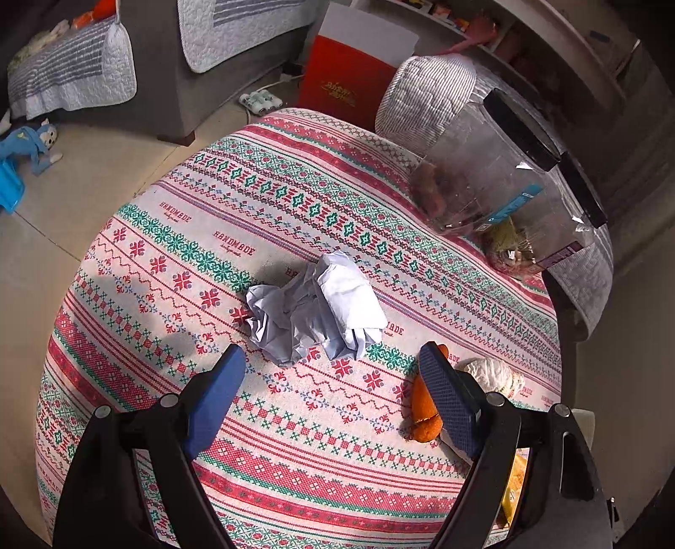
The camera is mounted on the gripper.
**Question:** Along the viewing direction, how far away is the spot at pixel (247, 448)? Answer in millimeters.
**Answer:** 149 mm

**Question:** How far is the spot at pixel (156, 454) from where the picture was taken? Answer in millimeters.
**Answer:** 47 mm

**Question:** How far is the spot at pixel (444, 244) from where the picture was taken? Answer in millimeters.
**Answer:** 265 mm

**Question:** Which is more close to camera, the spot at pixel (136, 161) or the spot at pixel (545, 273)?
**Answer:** the spot at pixel (545, 273)

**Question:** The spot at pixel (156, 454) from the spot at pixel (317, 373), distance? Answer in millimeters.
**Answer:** 145 mm

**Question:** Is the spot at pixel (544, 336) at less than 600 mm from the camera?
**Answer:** yes

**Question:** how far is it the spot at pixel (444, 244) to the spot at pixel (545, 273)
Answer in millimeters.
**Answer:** 287 mm

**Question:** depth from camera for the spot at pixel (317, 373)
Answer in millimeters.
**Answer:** 185 mm

